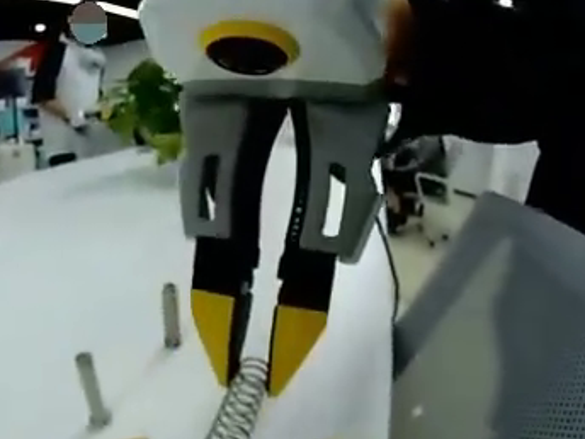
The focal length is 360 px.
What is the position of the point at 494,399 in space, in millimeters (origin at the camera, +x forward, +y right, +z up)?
(193, 140, -111)

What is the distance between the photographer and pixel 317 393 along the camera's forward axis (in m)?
0.25

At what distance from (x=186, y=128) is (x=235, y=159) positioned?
0.03m

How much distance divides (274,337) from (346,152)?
3.08 inches

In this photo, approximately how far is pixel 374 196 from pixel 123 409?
0.21 meters

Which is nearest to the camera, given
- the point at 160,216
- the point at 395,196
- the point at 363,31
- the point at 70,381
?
the point at 363,31

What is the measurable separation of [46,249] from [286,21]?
1.749 feet

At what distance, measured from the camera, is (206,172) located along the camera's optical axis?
14.6cm

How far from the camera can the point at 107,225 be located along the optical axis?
0.57 metres

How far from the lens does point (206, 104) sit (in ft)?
0.47

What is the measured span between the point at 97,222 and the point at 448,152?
3575mm

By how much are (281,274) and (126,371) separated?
0.19 m

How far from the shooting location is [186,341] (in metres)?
0.29

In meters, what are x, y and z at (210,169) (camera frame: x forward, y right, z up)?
(0.146, -0.034, 0.021)

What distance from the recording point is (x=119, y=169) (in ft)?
3.64

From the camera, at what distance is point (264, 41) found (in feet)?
0.30

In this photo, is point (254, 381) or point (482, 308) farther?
point (482, 308)

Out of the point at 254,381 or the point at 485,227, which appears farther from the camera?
the point at 485,227

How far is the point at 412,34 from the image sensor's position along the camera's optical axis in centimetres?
18.3

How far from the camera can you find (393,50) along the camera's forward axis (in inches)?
6.62

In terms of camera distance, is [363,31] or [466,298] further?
[466,298]

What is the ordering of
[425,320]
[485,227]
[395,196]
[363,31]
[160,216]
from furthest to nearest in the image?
[395,196] → [160,216] → [425,320] → [485,227] → [363,31]

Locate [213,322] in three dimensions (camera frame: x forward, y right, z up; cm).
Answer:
(14.4, -3.3, -4.3)
